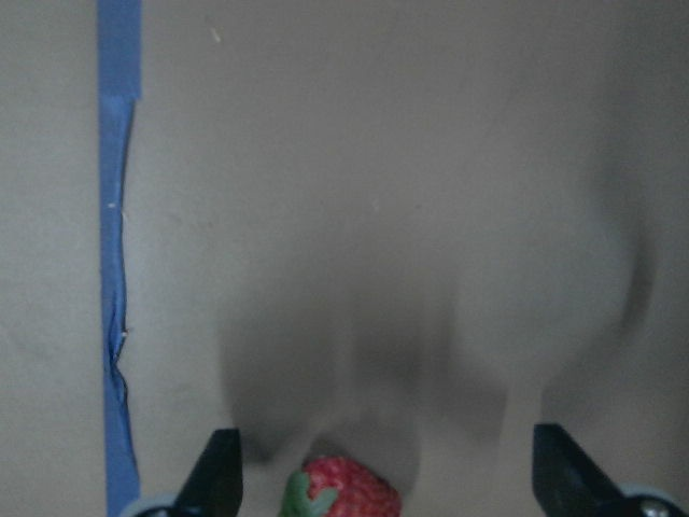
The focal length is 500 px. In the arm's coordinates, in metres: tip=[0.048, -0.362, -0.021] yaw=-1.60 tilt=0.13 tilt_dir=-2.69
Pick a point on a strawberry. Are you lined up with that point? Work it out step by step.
Strawberry: pixel (334, 485)
Spot straight below the gripper: (384, 440)
Error right in the image ≈ -0.017 m
Error up in the image ≈ 0.004 m
Image right, in the arm's axes = (cos(yaw), sin(yaw)) = (cos(-1.60), sin(-1.60)) = (-0.029, -1.000)
Image up, in the arm's axes = (-sin(yaw), cos(yaw)) = (1.000, -0.029)
Move = error right × image right + error up × image up = -0.017 × (-0.029, -1.000) + 0.004 × (1.000, -0.029) = (0.004, 0.017) m
Target = tip + move = (0.048, -0.362) + (0.004, 0.017) = (0.052, -0.345) m
Length of the move = √(0.004² + 0.017²) = 0.017 m
Lined up (within 0.02 m)? 0.017 < 0.02, so yes
